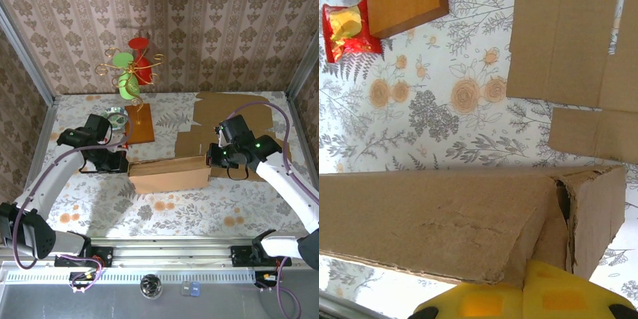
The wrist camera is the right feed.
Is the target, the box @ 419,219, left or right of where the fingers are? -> left
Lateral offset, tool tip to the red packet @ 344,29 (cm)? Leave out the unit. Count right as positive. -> -24.2
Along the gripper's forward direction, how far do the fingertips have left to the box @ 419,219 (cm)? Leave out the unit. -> 1.4
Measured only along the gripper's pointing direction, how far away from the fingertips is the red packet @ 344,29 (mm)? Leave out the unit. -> 360
